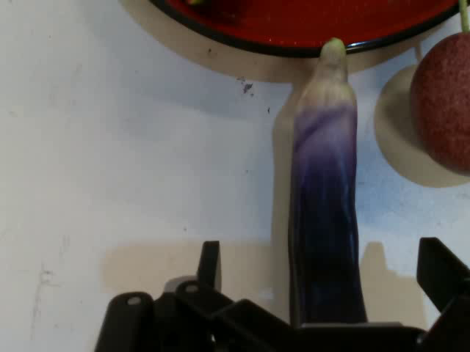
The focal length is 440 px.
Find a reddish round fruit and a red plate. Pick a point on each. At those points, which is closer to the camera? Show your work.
Reddish round fruit: at (439, 98), depth ≈ 19.8 cm
Red plate: at (273, 27), depth ≈ 25.3 cm
Depths: 19.8 < 25.3
Answer: reddish round fruit
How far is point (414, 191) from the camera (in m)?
0.241
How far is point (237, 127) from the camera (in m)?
0.255
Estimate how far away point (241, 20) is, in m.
0.256
